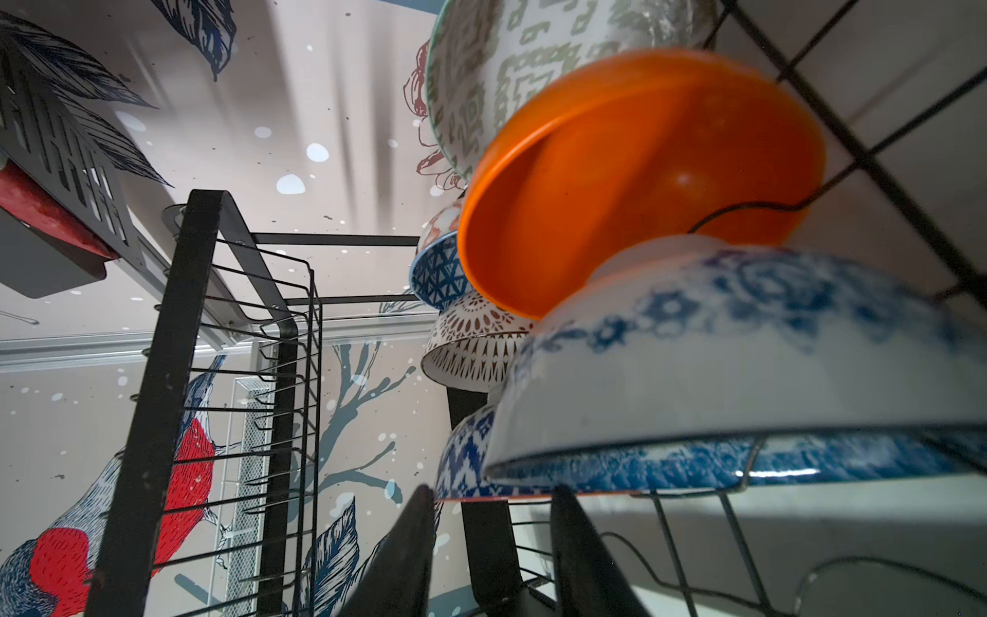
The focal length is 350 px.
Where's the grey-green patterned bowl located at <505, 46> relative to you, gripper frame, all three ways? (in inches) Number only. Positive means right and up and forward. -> 0.2, 4.7, 5.7
